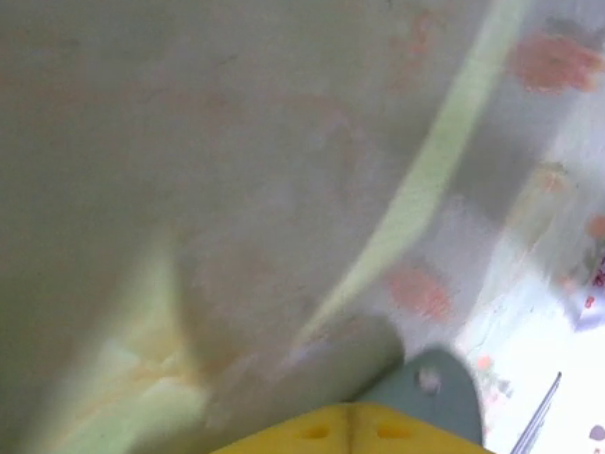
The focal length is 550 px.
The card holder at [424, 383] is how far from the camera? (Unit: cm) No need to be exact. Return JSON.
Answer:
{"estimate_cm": 13}
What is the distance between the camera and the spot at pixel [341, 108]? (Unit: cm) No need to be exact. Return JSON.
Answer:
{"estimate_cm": 8}
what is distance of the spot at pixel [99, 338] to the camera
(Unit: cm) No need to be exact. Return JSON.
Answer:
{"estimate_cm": 6}
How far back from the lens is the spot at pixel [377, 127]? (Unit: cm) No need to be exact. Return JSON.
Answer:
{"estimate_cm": 9}
